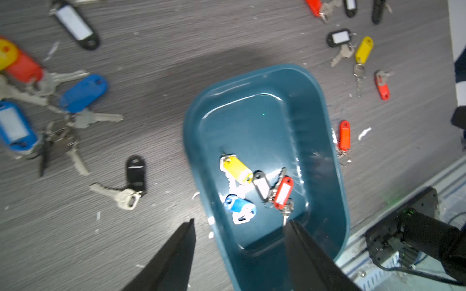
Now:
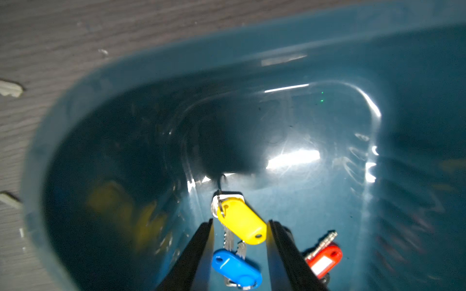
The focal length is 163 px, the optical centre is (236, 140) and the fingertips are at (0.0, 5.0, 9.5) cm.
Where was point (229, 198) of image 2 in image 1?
[229, 157]
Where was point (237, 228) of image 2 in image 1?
[235, 173]
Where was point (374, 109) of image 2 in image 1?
[278, 101]
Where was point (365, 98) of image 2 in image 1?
[274, 97]
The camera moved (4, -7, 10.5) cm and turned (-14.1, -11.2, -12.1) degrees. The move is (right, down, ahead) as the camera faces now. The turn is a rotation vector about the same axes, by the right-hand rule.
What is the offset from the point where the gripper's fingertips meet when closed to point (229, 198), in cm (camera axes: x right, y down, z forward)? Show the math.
Match in image 1: (229, 157)
Lens distortion: small
Corrected for the turn = (229, 157) rotated by (14.1, 11.2, 12.1) degrees = (262, 118)
Parallax in y = 118 - 198 = -80 px
Pixels from centre = 118 - 140 = -22 px
Depth = (focal length * move down - pixels from centre * move ahead) / parallax = (163 * (-7) - (-22) * 10.5) / (-80) = (-1141 - (-231)) / (-80) = -910 / (-80) = 11.4 cm
Right of the camera ~ -0.5 cm
Down from the camera ~ 3.8 cm
From the fingertips = (right, down, depth) - fingertips = (-0.5, 3.8, 11.4) - (0.0, 5.0, 9.5) = (-0.5, -1.2, 1.9) cm
Would closing now pinch that exact spot? no
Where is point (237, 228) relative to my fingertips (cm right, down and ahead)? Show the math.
Match in image 1: (235, 173)
Lens distortion: small
Corrected for the turn = (235, 173) rotated by (14.1, 11.2, 12.1) degrees = (264, 135)
Parallax in y = 135 - 228 = -93 px
Pixels from centre = 135 - 140 = -5 px
Depth = (focal length * move down - pixels from centre * move ahead) / parallax = (163 * (-7) - (-5) * 10.5) / (-93) = (-1141 - (-52.5)) / (-93) = -1088.5 / (-93) = 11.7 cm
Right of the camera ~ 0.1 cm
Down from the camera ~ 5.9 cm
From the fingertips = (right, down, depth) - fingertips = (0.1, 5.9, 11.7) - (0.0, 5.0, 9.5) = (0.1, 0.9, 2.2) cm
Would closing now pinch that exact spot? no
